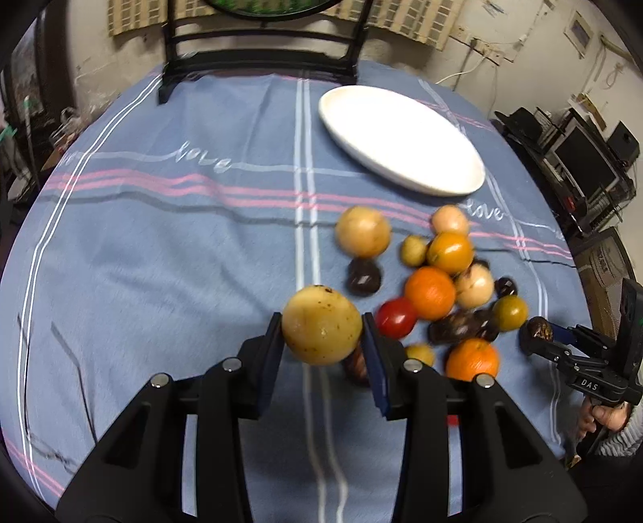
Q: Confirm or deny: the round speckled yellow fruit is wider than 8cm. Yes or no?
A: no
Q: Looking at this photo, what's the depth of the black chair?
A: 32.5cm.
